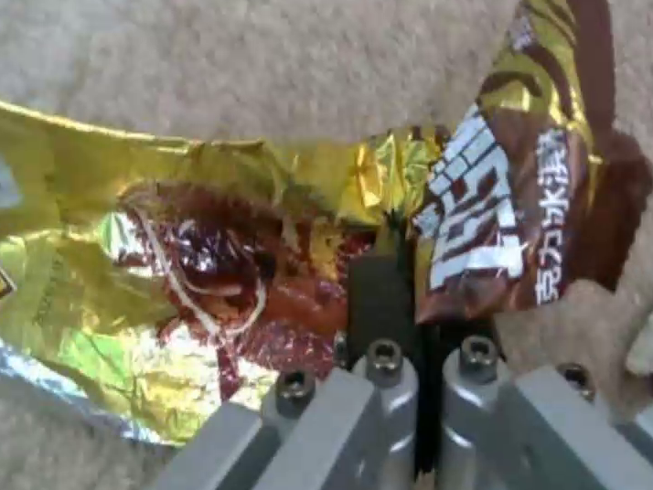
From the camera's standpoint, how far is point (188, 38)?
5.68 inches

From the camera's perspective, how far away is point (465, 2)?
145 mm

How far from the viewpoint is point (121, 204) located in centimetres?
11.9

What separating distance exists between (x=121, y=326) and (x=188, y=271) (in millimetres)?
19

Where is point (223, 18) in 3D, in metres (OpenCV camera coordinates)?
(-0.033, -0.055, 0.145)

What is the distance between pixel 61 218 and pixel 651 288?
0.17 meters

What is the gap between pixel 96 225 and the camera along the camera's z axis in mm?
119

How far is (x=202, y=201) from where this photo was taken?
11.9 centimetres

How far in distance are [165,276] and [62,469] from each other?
1.92 inches

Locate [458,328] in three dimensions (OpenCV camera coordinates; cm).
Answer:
(3.1, 1.4, 10.0)

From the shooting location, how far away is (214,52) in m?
0.14

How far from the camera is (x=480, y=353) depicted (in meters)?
0.09

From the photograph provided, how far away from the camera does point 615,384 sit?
120 mm

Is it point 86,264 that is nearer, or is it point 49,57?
point 86,264

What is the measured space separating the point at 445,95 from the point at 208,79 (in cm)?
7.5

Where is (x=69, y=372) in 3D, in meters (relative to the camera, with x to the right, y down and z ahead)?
(-0.063, 0.024, 0.114)

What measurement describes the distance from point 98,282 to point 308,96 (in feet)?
0.23

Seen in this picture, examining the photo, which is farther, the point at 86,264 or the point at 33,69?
the point at 33,69

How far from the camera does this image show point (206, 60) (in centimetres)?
14.3

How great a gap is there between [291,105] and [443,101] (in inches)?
1.89
